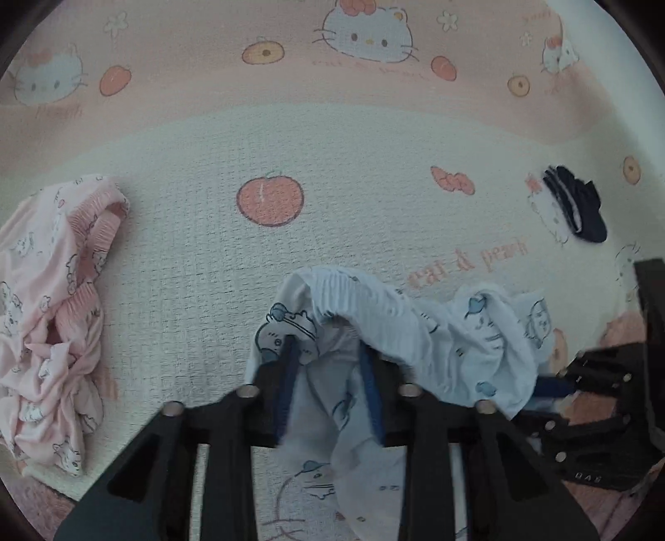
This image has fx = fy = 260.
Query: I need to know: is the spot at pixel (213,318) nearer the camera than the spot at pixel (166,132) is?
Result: yes
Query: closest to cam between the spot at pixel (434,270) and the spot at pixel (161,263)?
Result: Going with the spot at pixel (161,263).
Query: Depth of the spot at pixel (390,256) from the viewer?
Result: Looks like 18.9 centimetres.
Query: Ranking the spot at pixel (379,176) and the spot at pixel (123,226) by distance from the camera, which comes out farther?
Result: That's the spot at pixel (379,176).
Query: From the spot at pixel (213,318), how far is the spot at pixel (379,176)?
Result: Just about 18.5 centimetres.
